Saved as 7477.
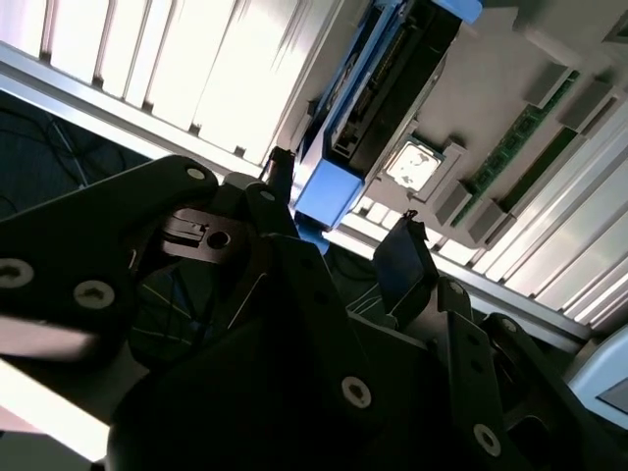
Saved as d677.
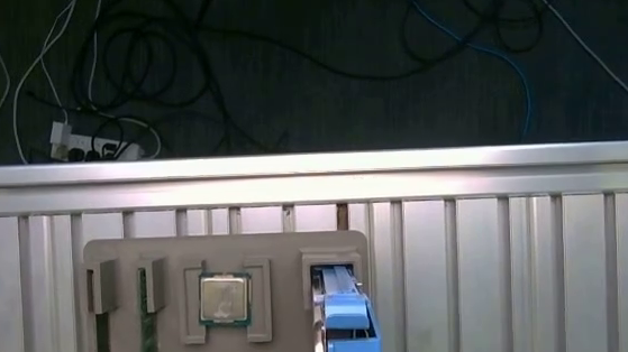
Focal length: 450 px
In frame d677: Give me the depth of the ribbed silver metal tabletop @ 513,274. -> roughly 12.8 inches
